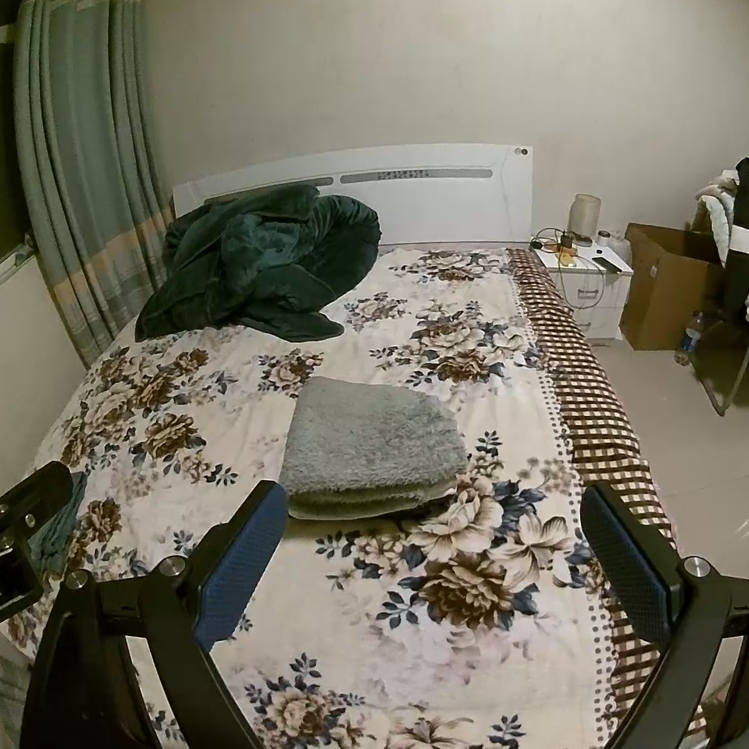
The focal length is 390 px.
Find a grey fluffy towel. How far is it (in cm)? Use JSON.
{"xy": [370, 447], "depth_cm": 65.1}
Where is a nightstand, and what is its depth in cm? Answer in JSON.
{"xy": [592, 285], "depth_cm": 157.9}
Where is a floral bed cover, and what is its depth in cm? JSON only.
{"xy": [473, 585], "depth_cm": 60.5}
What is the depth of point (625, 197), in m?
1.57
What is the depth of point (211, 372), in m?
1.00
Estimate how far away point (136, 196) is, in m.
1.27
